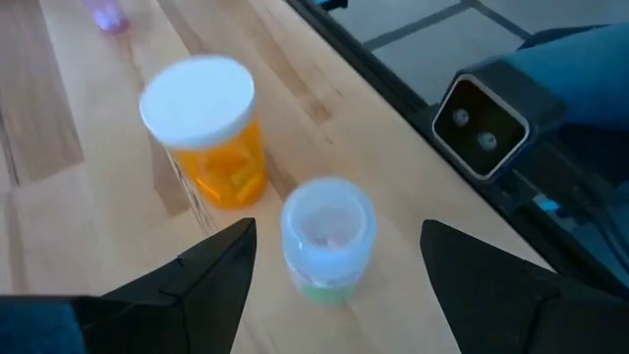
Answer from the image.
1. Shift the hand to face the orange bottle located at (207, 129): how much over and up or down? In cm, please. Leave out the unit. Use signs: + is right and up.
(-5.1, 3.3)
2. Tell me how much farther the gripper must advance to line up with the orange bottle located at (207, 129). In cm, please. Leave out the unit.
2.1
